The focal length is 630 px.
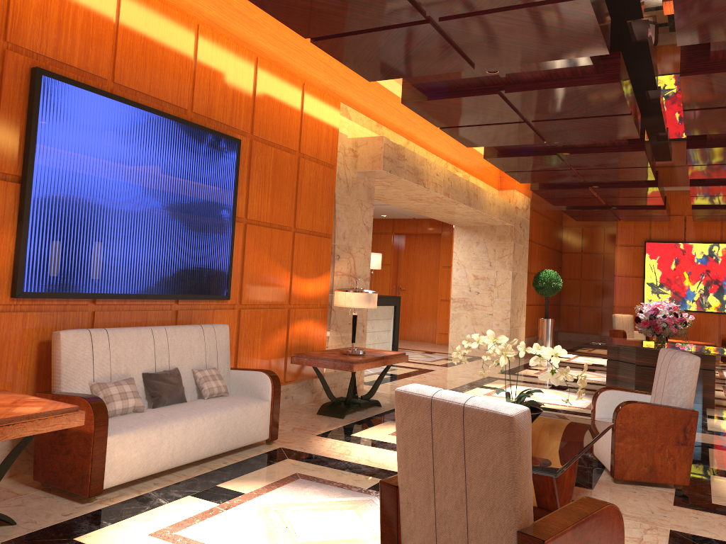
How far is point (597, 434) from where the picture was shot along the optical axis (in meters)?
3.89

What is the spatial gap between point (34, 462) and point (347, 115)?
508cm

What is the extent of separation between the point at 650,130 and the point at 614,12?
483 centimetres

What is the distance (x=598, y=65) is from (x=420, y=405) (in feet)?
14.9

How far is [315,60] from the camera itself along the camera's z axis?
6.90 m

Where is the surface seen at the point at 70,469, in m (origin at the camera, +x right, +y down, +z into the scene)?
(-1.69, 1.29, 3.63)

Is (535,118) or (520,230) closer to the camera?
(535,118)

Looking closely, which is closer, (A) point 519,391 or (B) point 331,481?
(B) point 331,481

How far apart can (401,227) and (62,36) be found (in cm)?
1195

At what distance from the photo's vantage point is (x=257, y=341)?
6.06 meters

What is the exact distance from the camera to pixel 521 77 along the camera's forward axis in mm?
5947

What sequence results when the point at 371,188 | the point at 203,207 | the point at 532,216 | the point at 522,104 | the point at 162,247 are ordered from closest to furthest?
1. the point at 162,247
2. the point at 203,207
3. the point at 522,104
4. the point at 371,188
5. the point at 532,216

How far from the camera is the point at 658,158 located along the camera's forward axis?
40.8 feet

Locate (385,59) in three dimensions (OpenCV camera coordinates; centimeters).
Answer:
(19, -162, 542)

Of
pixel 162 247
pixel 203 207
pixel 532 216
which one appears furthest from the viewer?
pixel 532 216

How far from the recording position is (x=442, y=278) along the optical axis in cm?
1507

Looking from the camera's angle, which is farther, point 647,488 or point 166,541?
point 647,488

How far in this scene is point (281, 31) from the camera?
633 centimetres

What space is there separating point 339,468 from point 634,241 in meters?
13.9

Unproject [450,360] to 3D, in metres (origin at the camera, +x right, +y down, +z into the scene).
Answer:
(1.65, 2.15, 11.83)

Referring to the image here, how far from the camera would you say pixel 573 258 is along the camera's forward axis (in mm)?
19067

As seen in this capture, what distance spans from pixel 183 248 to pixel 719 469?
4707 millimetres

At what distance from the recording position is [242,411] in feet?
15.5
